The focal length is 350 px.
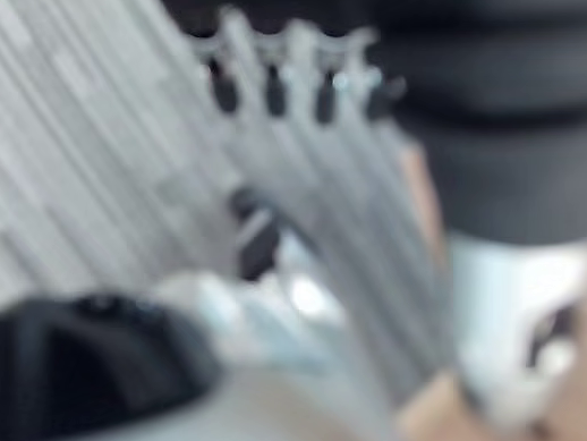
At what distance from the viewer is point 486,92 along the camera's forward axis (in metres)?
0.108

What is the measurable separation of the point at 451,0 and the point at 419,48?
1.5 cm

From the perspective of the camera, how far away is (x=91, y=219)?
2.149ft

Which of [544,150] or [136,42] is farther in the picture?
[136,42]

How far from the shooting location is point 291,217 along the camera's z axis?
72.5cm

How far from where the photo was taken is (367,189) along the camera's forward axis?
2.499 ft

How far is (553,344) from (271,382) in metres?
0.145

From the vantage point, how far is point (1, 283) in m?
0.627

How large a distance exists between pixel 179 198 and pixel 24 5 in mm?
409

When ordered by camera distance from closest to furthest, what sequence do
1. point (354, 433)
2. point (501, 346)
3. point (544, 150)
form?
point (544, 150) < point (354, 433) < point (501, 346)

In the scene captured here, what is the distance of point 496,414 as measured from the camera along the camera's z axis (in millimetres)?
199

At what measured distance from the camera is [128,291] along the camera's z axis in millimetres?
658

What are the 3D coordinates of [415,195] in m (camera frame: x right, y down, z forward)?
(0.274, -0.055, 0.783)

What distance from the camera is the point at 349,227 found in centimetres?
75.0

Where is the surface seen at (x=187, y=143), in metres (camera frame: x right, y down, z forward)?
(-0.198, -0.144, 0.692)

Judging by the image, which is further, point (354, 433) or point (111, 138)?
point (111, 138)

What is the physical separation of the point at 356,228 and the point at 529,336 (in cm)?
58.9

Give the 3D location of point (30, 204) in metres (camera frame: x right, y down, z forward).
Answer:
(-0.447, -0.025, 0.639)

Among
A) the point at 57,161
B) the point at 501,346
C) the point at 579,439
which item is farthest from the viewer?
the point at 57,161

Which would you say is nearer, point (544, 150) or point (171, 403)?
point (544, 150)

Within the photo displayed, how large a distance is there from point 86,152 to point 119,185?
0.250 feet

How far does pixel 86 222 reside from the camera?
65.4cm

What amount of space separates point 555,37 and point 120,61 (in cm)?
73.4
